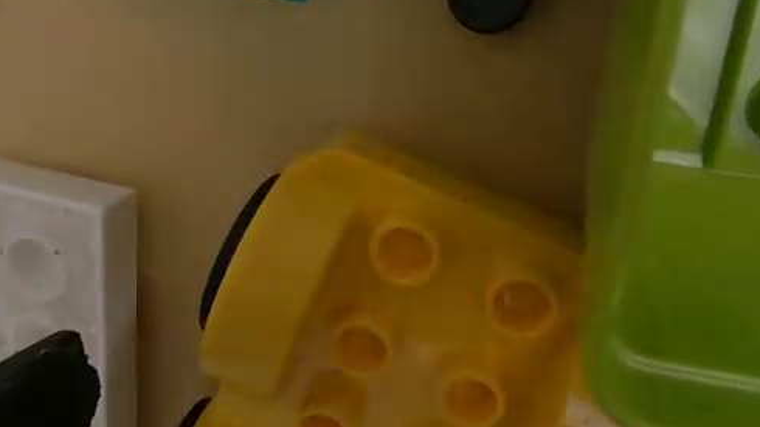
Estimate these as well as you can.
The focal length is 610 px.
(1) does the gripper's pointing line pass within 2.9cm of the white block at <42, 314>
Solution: Nope.
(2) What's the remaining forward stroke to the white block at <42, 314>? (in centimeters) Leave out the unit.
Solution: 1.5
